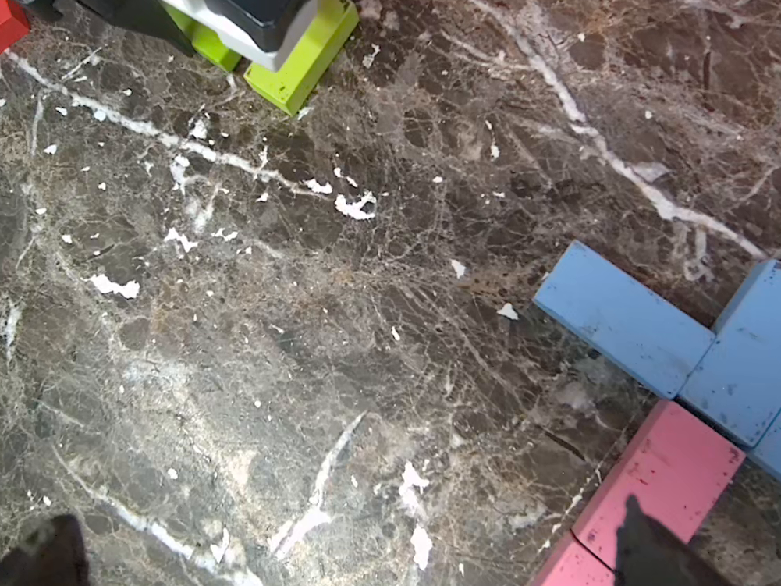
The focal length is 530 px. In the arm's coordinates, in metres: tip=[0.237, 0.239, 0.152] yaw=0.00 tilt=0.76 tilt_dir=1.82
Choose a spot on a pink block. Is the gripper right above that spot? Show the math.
Pink block: at (657, 474)
Where the gripper would land: (424, 457)
Error right in the image: about 0.087 m
Error up in the image: about -0.002 m
Image right, in the arm's axes = (cos(yaw), sin(yaw)) = (cos(0.00), sin(0.00)) = (1.000, 0.000)
Image up, in the arm's axes = (-sin(yaw), cos(yaw)) = (0.000, 1.000)
Move = error right * image right + error up * image up = 0.087 * (1.000, 0.000) + (-0.002) * (0.000, 1.000) = (0.087, -0.002) m
New position = tip + move = (0.237, 0.239) + (0.087, -0.002) = (0.324, 0.237) m
Length of the move = sqrt(0.087^2 + (-0.002)^2) = 0.087 m
Lined up (within 0.02 m)? 0.087 >= 0.02, so no
